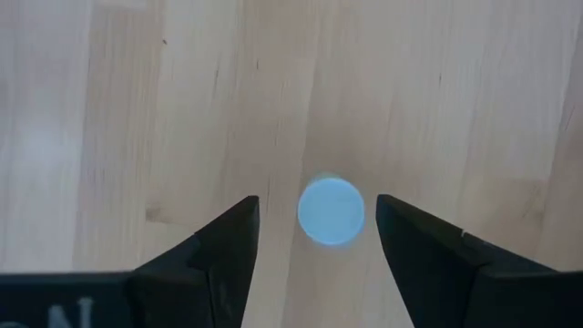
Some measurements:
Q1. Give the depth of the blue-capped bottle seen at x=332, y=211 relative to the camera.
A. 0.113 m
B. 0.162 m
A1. A. 0.113 m

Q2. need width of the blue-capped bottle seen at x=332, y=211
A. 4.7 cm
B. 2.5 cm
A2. B. 2.5 cm

